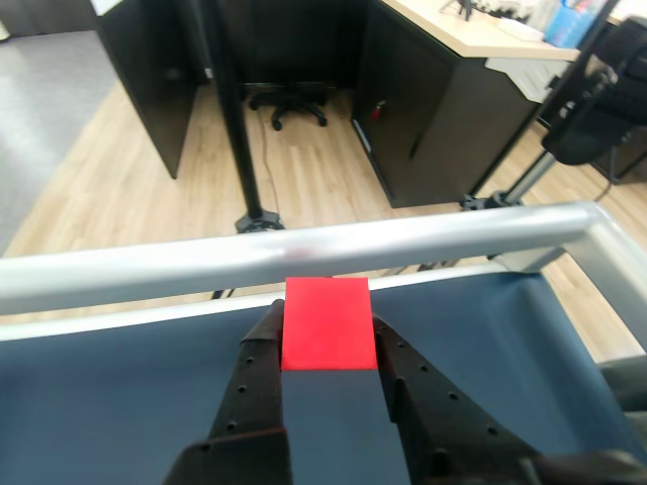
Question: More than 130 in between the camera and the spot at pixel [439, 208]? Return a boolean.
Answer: False

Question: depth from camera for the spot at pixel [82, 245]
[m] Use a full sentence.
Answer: The estimated depth of the spot at pixel [82, 245] from the camera is 1.14 m.

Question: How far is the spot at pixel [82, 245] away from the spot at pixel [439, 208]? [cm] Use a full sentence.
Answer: As the crow flies, the spot at pixel [82, 245] to the spot at pixel [439, 208] is 178 cm.

